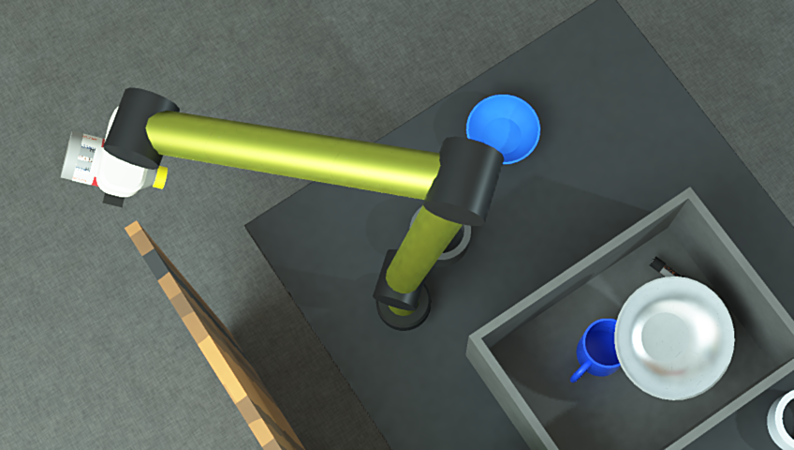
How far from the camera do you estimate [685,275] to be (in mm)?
2016

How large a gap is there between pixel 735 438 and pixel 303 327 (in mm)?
1001

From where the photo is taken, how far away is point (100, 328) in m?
2.650

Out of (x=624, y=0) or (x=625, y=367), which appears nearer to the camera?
(x=625, y=367)

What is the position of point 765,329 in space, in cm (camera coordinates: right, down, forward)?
(55.6, 15.8, 191.0)

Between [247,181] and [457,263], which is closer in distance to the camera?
[457,263]

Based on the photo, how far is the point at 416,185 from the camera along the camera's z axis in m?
1.293

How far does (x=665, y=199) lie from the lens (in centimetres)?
205.3

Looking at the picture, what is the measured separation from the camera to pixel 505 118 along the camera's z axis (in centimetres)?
209.2

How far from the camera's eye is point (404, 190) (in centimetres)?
130.3

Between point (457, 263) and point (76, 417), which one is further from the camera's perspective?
point (76, 417)

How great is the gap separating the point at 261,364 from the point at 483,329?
2.947 ft

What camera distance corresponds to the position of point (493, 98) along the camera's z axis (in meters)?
2.070

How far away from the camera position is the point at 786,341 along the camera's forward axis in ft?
6.111

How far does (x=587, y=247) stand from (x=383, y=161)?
80.5 cm

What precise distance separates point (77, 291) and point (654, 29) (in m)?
1.376

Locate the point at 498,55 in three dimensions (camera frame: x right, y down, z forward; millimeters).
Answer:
(224, -373, 2788)
